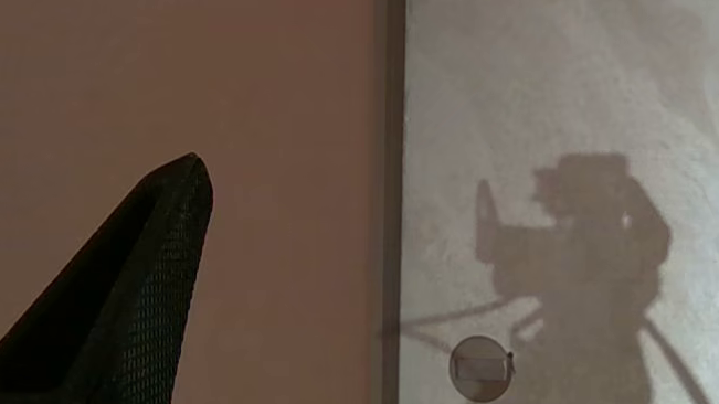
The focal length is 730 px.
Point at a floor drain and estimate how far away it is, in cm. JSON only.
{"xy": [480, 362], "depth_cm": 68.0}
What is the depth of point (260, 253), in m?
0.532
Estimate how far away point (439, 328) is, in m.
0.699
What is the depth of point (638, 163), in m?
0.621
